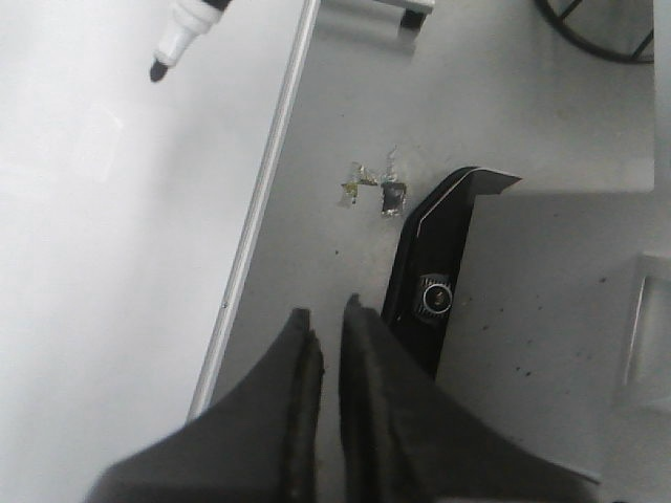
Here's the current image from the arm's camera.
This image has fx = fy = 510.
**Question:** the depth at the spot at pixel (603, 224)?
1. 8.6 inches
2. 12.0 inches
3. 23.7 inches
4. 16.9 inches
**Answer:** 3

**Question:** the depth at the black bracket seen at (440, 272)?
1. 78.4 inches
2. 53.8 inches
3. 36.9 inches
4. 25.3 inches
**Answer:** 3

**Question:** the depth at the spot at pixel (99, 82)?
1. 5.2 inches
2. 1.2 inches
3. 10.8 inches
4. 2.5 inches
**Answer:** 3

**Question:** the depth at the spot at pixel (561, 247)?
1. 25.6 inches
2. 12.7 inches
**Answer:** 1

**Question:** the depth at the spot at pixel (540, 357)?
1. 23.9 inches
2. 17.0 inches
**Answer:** 1

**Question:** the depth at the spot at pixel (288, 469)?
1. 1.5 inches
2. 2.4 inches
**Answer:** 2

